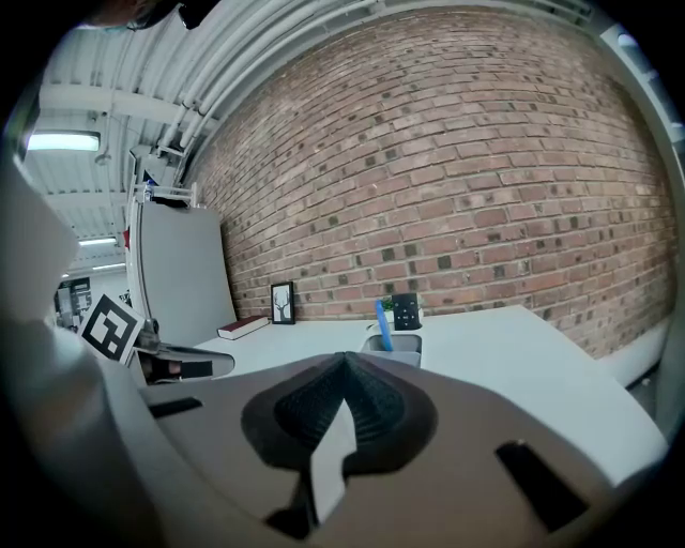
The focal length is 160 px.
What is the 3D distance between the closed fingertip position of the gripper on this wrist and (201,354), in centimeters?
21.8

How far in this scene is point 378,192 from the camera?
1.759 feet

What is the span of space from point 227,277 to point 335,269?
935 millimetres

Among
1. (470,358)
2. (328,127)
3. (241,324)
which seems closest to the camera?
(470,358)

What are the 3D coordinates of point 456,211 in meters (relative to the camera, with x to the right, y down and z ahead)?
(0.359, -0.200, 0.438)

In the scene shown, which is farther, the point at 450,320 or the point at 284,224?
the point at 284,224

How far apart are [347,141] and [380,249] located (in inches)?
18.55

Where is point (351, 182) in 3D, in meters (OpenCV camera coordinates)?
(0.028, -0.352, 0.573)

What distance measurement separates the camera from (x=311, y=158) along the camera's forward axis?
63.2 cm

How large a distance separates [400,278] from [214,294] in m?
1.051

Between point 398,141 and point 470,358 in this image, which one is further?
point 398,141

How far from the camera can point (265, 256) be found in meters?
0.825

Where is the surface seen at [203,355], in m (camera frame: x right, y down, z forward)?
(-0.201, 0.118, 0.173)

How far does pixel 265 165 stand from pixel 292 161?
0.216 meters

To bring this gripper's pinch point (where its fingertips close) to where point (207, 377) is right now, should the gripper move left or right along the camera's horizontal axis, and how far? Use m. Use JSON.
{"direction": "left", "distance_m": 0.186}

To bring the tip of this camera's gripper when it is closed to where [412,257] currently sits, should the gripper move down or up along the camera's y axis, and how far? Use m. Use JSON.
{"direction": "up", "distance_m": 0.109}

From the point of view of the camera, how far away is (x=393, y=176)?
50.5 centimetres

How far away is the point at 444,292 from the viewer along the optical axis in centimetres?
48.6

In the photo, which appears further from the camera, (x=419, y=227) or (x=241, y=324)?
(x=241, y=324)

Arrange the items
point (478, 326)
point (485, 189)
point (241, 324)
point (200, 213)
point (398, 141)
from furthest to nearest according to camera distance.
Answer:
point (200, 213)
point (241, 324)
point (398, 141)
point (485, 189)
point (478, 326)

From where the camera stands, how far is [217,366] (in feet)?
0.588

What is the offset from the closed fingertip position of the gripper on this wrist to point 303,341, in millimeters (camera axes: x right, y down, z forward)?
(-133, 180, 413)

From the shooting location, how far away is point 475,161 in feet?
1.244

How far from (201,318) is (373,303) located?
0.968 meters

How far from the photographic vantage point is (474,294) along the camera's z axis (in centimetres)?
44.3

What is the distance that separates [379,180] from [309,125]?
0.493 m

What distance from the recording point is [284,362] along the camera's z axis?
0.403 metres
